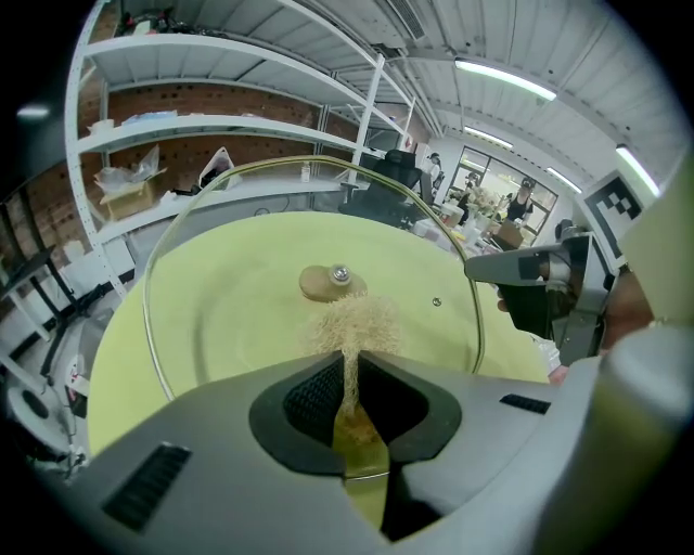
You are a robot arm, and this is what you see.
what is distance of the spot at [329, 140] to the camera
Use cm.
111.5 cm.
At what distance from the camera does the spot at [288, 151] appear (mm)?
1489 mm.
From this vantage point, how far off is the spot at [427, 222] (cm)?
85.4 cm.
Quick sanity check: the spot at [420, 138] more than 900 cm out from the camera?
No.
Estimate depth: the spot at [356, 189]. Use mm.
1592 mm.
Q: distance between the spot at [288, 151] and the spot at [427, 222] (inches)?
64.4 in.
